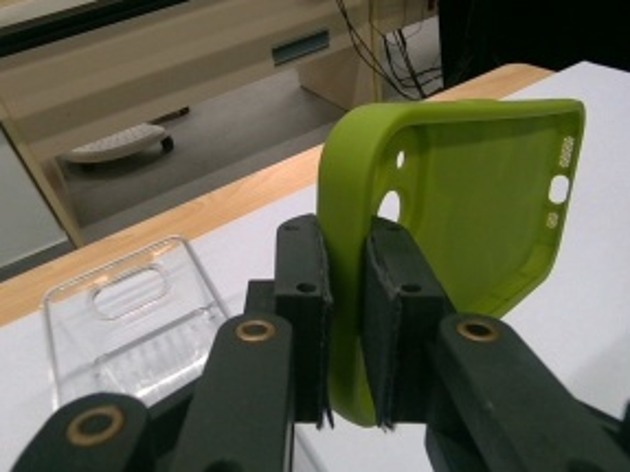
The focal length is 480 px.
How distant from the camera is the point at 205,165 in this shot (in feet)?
5.925

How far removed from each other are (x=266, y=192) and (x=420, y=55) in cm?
165.4

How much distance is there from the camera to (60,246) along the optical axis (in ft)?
4.655

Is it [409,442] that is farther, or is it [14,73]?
[14,73]

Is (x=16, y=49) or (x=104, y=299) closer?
(x=104, y=299)

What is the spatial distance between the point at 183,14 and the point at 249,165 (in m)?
0.601

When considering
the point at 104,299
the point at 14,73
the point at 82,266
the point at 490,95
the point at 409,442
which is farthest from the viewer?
the point at 14,73

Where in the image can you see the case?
[473, 200]

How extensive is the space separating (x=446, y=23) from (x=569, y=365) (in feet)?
4.666

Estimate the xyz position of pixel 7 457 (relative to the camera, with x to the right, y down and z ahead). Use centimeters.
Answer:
(-19.9, 14.4, 29.7)

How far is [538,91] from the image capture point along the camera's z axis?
1.863 feet

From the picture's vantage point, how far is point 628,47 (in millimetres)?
1102

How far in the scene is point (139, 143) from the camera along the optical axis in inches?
71.77

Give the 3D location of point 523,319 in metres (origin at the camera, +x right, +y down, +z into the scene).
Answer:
(0.140, 0.056, 0.329)

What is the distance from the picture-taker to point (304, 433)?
0.287m

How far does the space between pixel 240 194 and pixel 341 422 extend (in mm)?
302

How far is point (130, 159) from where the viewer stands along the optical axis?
1919 millimetres

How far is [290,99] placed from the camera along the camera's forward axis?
7.039 feet
